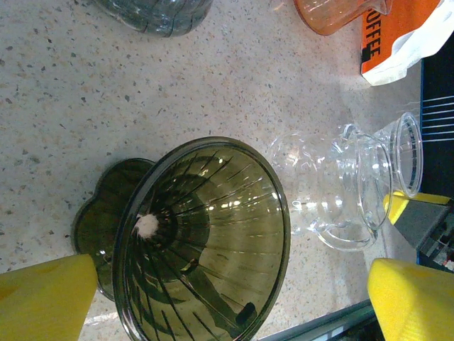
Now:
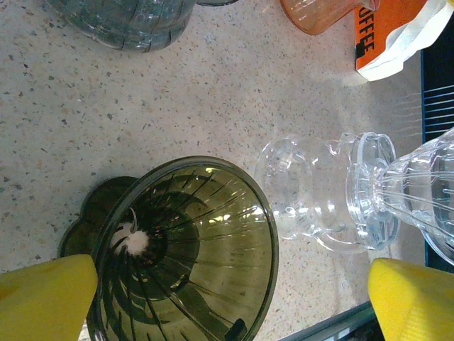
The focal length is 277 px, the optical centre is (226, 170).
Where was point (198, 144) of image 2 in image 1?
[210, 133]
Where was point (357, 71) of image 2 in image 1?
[362, 75]
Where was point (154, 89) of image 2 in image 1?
[171, 75]
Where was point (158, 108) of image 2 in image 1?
[174, 94]
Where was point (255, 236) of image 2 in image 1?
[267, 223]
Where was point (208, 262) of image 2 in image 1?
[218, 247]
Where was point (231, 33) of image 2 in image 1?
[246, 27]
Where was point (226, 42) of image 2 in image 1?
[241, 36]
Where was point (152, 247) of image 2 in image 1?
[161, 231]
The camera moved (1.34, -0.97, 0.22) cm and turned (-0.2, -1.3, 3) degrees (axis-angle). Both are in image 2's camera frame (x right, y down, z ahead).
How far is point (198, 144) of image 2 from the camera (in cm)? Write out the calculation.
In image 1: (210, 133)
Lens distortion: small
Without the rotation = (210, 133) rotated by (0.2, 1.3, -3) degrees = (214, 133)
Parallax in x = 214 - 198 = 16 px
Pixels from centre = 214 - 226 = -12 px
Depth = (focal length · move right - pixels from centre · move ahead) / parallax = (277 · 1.34 - (-12) · 0.22) / 16 = (371.18 - (-2.64)) / 16 = 373.82 / 16 = 23.4 cm
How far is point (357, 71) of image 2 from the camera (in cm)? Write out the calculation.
In image 1: (362, 75)
Lens distortion: small
Without the rotation = (362, 75) rotated by (0.2, 1.3, -3) degrees = (365, 66)
Parallax in x = 365 - 357 = 8 px, too small to triangulate
Depth by eye ≈ 43.6 cm
